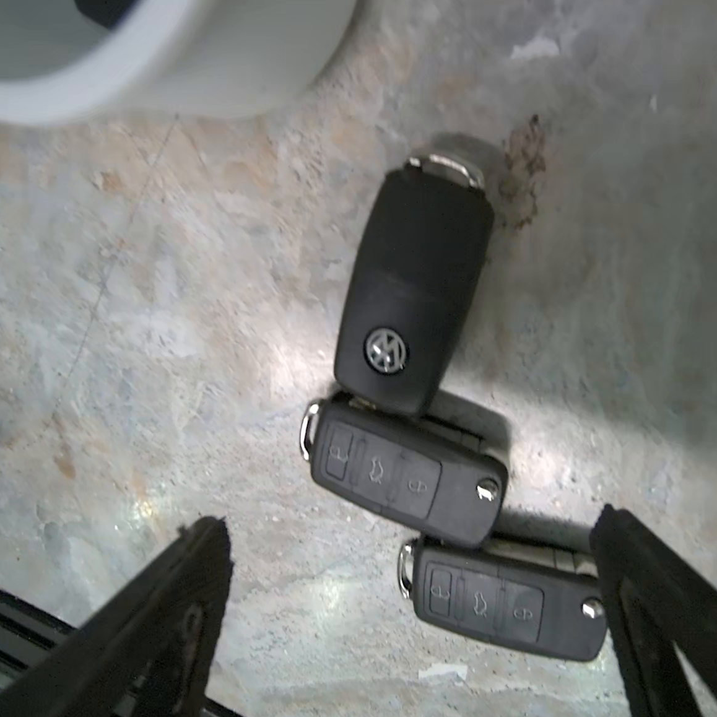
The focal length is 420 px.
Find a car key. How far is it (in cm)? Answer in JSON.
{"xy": [423, 246], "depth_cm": 11.4}
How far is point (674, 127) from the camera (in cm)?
10.9
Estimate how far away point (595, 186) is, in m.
0.116
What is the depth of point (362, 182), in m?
0.128
